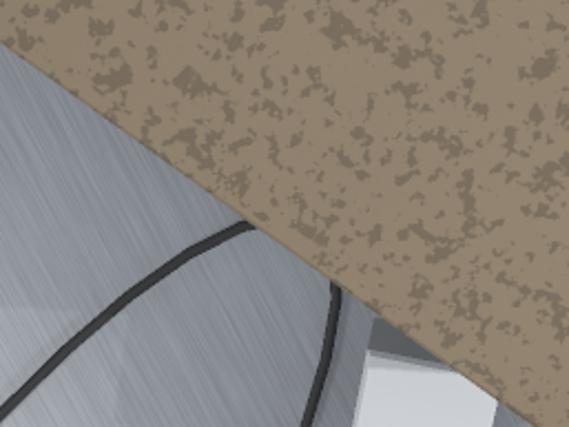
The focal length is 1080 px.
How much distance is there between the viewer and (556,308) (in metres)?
0.186

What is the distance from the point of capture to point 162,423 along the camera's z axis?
30.3 centimetres

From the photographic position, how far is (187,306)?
0.297m

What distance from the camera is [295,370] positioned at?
29.6 cm

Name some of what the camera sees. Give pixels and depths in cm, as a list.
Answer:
- box [461, 36]: 18.1 cm
- cube [417, 421]: 25.8 cm
